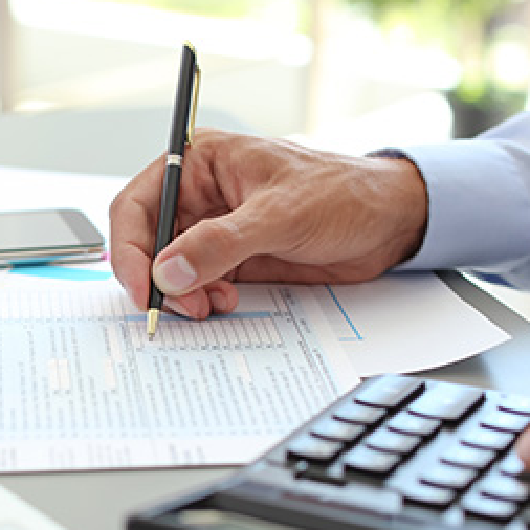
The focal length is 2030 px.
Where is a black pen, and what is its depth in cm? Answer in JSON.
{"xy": [174, 166], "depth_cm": 89.6}
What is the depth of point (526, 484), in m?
0.651
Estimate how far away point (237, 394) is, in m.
0.768
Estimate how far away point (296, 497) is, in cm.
64.3
